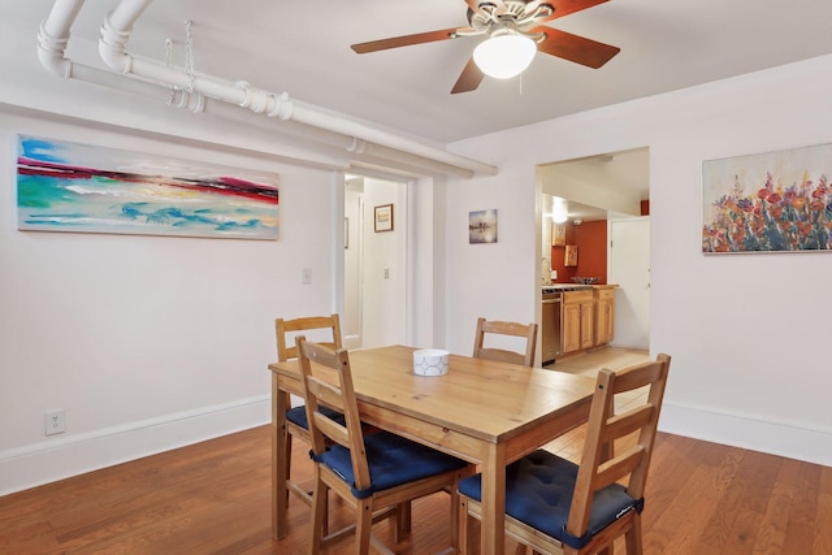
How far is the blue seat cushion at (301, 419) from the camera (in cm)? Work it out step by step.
Edge pixels: (287, 420), (342, 414)
Real span ≈ 24.4 cm
Span in pixels = sqrt((342 - 287)^2 + (420 - 414)^2) = 55 px
Focal length ≈ 460 px
Depth = focal length * real span / span in pixels = 460 * 24.4 / 55 = 204.1 cm
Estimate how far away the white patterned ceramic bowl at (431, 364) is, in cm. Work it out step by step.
Edge pixels: (412, 362), (448, 362)
Real span ≈ 14.4 cm
Span in pixels = 448 - 412 = 36 px
Depth = focal length * real span / span in pixels = 460 * 14.4 / 36 = 184.0 cm
